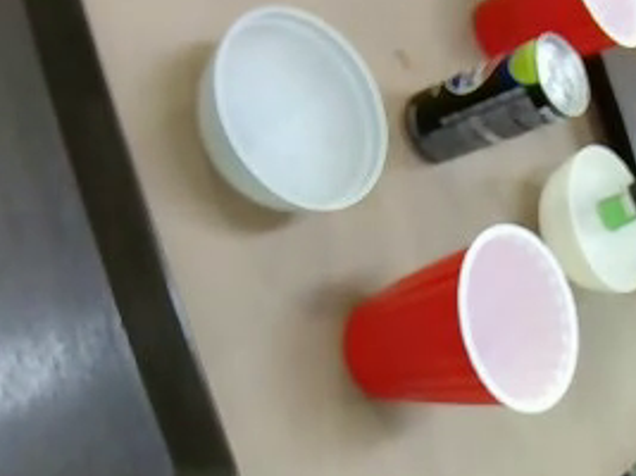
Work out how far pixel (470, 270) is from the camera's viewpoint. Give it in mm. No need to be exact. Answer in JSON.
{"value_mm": 418}
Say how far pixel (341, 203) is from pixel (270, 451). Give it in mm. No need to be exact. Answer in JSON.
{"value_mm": 135}
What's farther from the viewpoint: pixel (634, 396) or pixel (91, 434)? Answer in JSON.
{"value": "pixel (634, 396)"}
